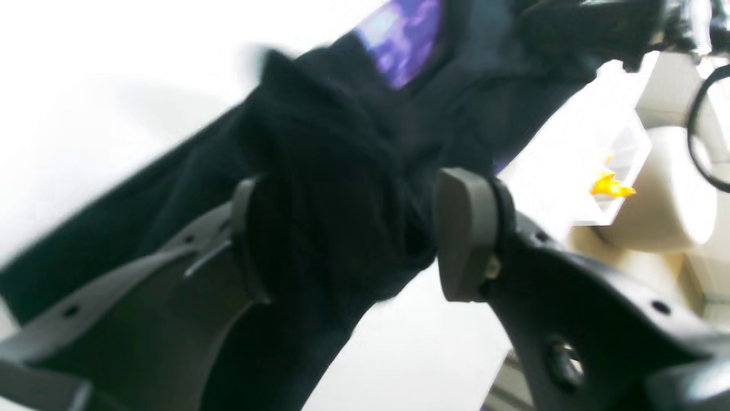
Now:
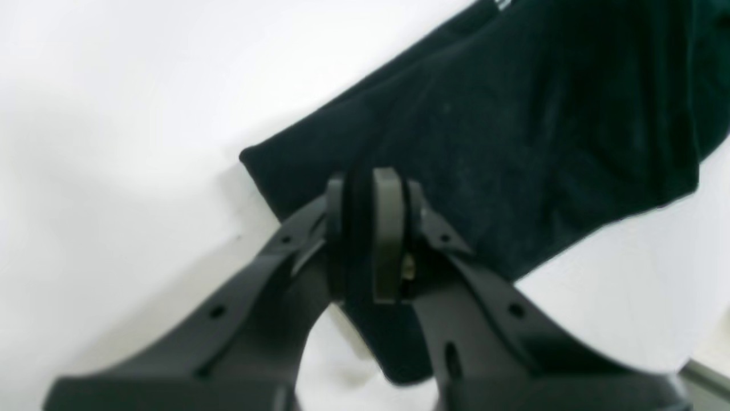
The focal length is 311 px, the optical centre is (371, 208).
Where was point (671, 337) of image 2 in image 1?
[497, 352]
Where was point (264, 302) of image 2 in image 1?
on the gripper
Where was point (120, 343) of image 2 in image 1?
out of view
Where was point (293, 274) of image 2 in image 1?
on the gripper
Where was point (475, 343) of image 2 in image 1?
on the gripper
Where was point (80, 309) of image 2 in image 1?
out of view
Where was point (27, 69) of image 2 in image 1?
out of view
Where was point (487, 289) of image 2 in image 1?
on the gripper
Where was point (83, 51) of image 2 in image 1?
out of view
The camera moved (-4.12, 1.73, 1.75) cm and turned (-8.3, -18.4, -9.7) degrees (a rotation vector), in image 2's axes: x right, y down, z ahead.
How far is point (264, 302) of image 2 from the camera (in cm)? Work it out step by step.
Match in image 1: it moves with the camera, so can't triangulate
Estimated depth ~ 6.7 cm
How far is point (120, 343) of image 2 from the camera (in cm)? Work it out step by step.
Match in image 1: out of view, so can't triangulate
Estimated depth ~ 16.0 cm
